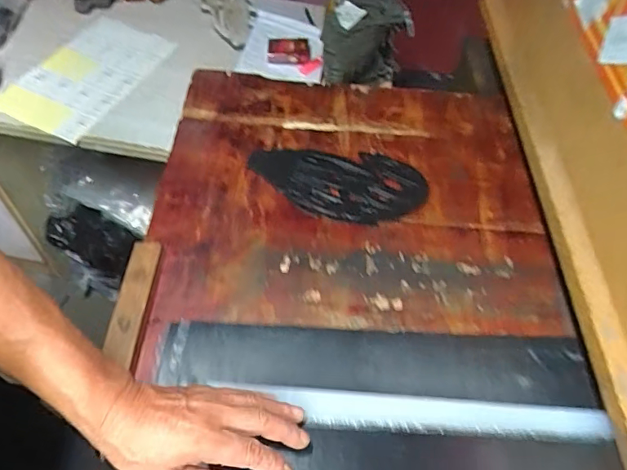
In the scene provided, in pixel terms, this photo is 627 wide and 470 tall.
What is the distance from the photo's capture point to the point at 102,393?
14.72 inches

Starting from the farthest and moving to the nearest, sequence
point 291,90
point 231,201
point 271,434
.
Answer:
point 291,90 > point 231,201 > point 271,434

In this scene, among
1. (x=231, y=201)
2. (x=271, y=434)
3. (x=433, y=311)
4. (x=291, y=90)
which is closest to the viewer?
(x=271, y=434)

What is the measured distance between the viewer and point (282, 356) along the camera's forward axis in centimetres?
52.5

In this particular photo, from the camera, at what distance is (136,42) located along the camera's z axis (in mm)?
1050

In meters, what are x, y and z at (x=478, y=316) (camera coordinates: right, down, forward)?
(0.203, 0.100, 0.573)

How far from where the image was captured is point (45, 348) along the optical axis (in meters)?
0.363

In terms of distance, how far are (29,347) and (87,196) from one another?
0.924 m

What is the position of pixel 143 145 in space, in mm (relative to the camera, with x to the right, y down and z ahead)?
(-318, -167, 869)

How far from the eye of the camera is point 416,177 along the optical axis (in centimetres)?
68.1

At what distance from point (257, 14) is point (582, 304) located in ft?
3.043

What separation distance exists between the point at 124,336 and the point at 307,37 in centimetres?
76.8

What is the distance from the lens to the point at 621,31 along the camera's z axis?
51.7 cm

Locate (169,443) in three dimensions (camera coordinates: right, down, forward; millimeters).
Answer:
(-113, 164, 365)

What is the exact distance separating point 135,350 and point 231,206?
0.748 feet

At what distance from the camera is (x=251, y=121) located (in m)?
0.737

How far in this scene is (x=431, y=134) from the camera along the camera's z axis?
0.730m

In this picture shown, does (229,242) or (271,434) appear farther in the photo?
(229,242)

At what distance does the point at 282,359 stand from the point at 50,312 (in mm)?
243

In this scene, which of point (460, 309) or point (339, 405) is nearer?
point (339, 405)

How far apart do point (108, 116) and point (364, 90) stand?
0.497 meters

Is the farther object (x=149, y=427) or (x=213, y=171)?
(x=213, y=171)

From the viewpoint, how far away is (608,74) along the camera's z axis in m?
0.538
